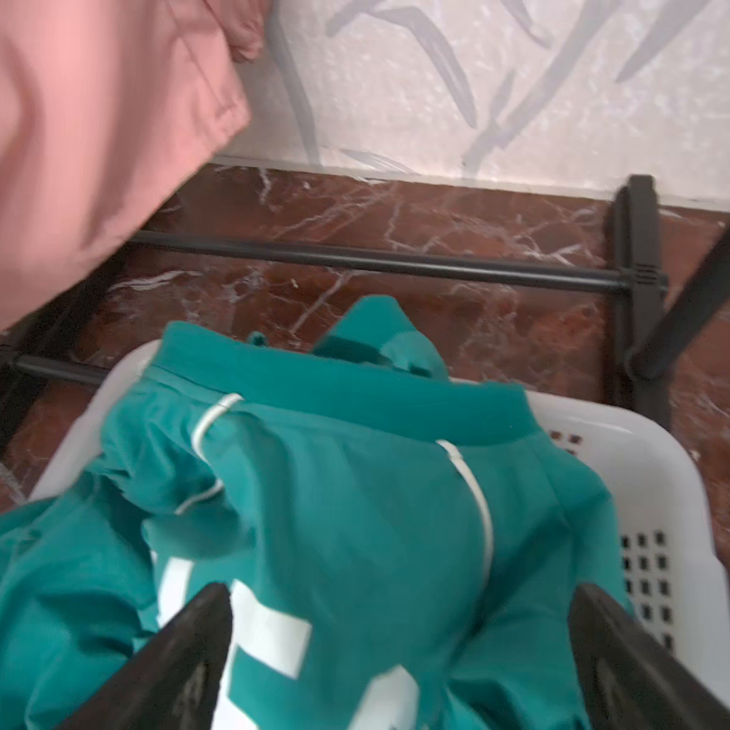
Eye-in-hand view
**Question:** To centre the white basket located at x=675, y=573 in the next shot, should the wrist yaw right or left?
**Answer:** right

**Question:** Which half of the photo should I crop off to remove the part of the white basket located at x=675, y=573, right or left?
**Answer:** right

